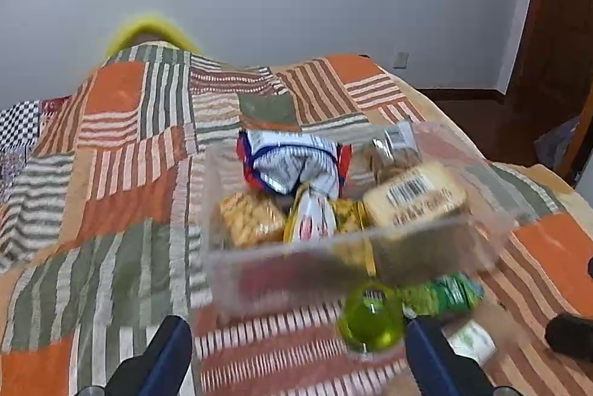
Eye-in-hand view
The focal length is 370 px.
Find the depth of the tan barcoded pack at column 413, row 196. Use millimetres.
Approximately 277 millimetres
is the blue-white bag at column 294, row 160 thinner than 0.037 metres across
No
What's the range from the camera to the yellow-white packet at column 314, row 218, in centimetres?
Approximately 26.9 centimetres
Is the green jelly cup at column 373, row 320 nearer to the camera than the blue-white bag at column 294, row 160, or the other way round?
The green jelly cup
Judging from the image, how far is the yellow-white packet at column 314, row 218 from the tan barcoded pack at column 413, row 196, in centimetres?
Approximately 7.9 centimetres
